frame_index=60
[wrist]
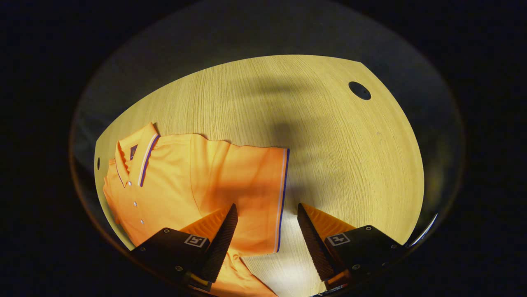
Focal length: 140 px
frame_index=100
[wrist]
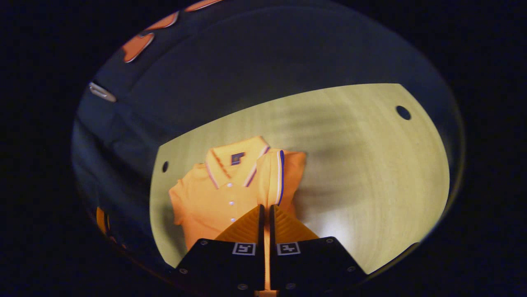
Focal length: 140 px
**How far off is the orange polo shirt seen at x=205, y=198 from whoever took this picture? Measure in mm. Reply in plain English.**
The depth of the orange polo shirt seen at x=205, y=198 is 304 mm.

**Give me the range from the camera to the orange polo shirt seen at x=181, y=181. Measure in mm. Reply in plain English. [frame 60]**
The camera's distance to the orange polo shirt seen at x=181, y=181 comes out to 151 mm.

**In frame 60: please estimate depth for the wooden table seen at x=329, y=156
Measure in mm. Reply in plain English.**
In camera coordinates, the wooden table seen at x=329, y=156 has a depth of 157 mm.

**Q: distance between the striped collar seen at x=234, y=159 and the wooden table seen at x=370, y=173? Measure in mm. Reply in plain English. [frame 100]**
Straight-line distance, the striped collar seen at x=234, y=159 to the wooden table seen at x=370, y=173: 309 mm.

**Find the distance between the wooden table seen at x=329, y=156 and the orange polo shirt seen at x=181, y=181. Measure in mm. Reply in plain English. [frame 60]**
The vector from the wooden table seen at x=329, y=156 to the orange polo shirt seen at x=181, y=181 has a length of 201 mm.

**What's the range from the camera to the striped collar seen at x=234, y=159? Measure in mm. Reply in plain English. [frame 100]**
Seen from the camera, the striped collar seen at x=234, y=159 lies at a depth of 321 mm.

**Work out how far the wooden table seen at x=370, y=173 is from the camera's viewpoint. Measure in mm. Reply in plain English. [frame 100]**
The distance between the lens and the wooden table seen at x=370, y=173 is 193 mm.

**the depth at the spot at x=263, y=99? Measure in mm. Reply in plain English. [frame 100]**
The spot at x=263, y=99 appears at a camera distance of 369 mm.

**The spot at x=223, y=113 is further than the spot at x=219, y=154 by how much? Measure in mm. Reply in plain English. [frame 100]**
The spot at x=223, y=113 is more remote from the camera than the spot at x=219, y=154 by 60 mm.

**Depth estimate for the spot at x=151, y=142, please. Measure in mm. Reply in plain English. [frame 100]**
The spot at x=151, y=142 has a depth from the camera of 498 mm.

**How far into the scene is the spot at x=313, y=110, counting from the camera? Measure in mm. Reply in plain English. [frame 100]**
Seen from the camera, the spot at x=313, y=110 lies at a depth of 309 mm.

